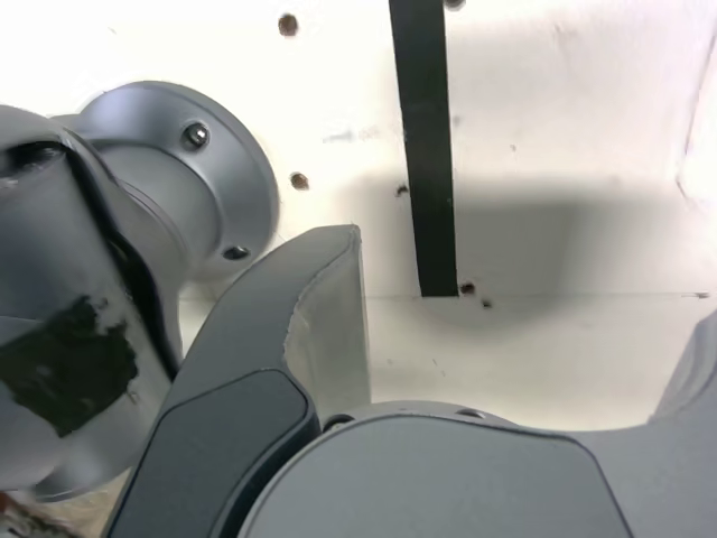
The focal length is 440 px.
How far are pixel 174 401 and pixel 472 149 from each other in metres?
0.160

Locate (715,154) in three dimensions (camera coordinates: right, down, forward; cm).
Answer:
(14.5, -4.6, 17.4)

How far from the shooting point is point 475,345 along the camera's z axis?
256 millimetres

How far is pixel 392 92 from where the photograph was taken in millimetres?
181

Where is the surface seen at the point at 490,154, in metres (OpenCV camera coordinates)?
(0.059, -0.050, 0.189)

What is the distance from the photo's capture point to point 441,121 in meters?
0.185

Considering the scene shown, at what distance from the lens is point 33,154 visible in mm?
124

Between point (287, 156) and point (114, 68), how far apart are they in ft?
0.280

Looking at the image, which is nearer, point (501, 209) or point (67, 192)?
point (67, 192)

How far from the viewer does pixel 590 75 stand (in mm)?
165

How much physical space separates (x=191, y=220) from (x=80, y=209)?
0.056 metres

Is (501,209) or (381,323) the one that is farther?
(381,323)

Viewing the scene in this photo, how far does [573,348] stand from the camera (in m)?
0.245

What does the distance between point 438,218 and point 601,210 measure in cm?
7.2

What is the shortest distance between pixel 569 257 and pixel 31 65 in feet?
0.884

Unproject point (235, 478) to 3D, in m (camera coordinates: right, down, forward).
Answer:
(-0.017, 0.029, 0.060)

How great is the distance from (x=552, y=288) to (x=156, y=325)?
0.614 feet

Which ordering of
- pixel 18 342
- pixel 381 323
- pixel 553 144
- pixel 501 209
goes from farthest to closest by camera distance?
pixel 381 323 → pixel 501 209 → pixel 553 144 → pixel 18 342

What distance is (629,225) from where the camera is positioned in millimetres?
198

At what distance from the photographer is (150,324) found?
0.165 metres

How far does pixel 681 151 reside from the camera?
176 millimetres

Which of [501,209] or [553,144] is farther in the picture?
[501,209]

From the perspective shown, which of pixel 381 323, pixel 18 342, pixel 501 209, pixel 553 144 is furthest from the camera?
pixel 381 323
